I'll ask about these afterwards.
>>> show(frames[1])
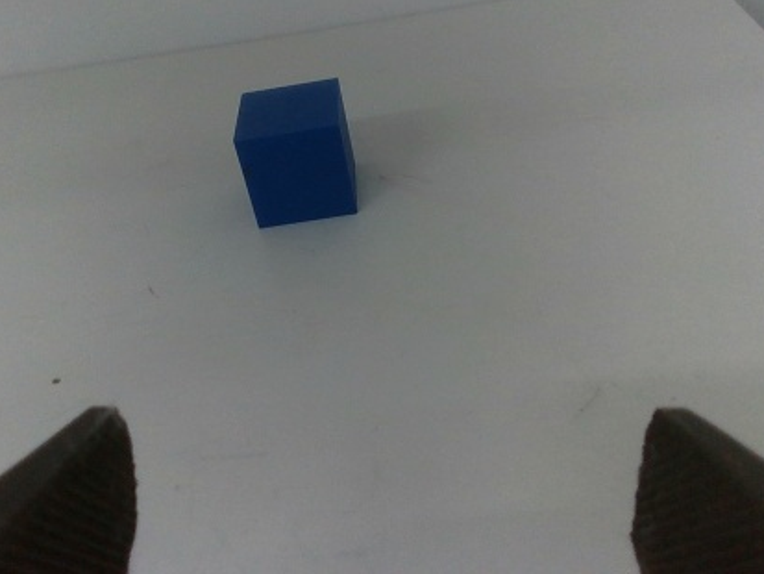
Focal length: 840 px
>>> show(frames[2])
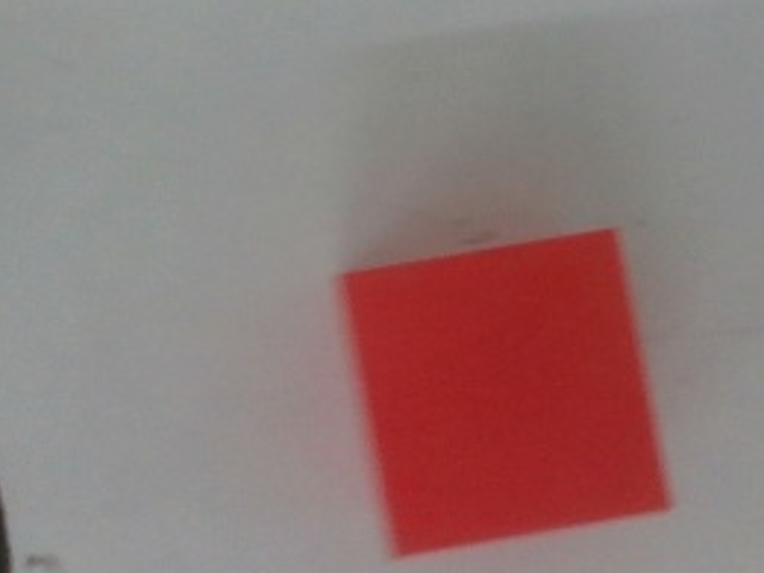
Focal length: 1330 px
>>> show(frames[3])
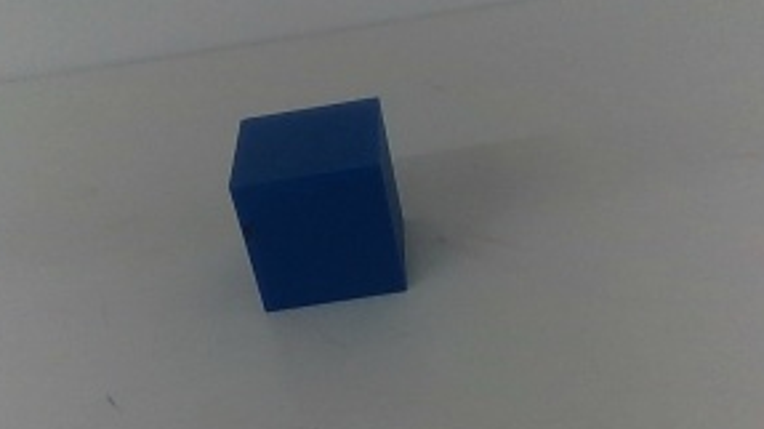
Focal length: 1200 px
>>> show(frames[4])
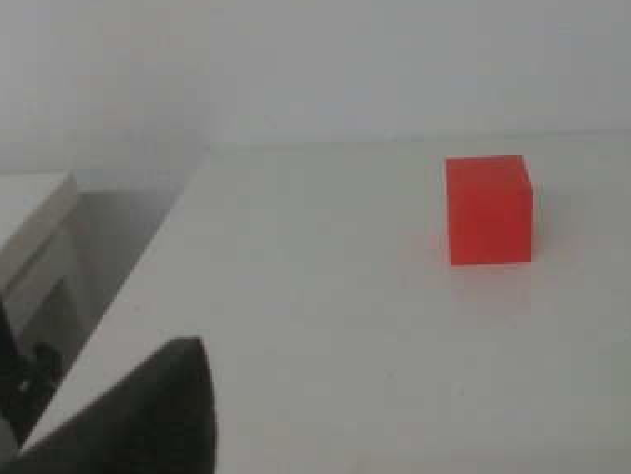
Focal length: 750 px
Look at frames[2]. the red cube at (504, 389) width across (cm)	5
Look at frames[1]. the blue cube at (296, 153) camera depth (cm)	40
